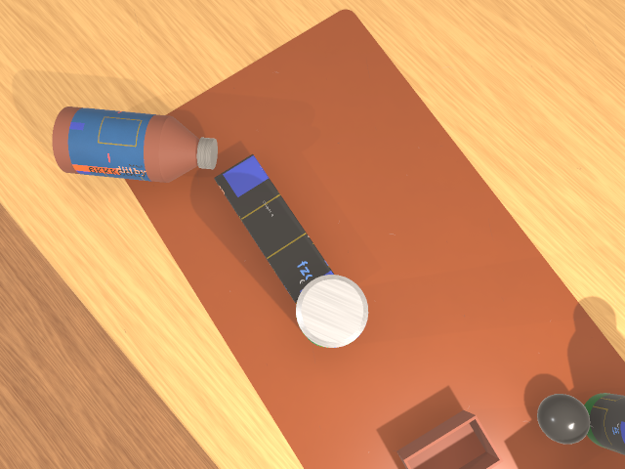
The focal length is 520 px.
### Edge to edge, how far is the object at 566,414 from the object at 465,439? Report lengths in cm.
4.9 cm

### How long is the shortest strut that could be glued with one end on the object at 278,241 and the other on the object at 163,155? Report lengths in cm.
0.8 cm

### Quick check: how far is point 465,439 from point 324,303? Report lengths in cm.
21.9 cm

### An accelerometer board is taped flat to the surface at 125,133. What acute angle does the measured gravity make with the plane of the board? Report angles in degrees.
90 degrees

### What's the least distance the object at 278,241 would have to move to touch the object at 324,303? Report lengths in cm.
0.4 cm

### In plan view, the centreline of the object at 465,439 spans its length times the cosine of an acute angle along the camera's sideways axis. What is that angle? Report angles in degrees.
30 degrees

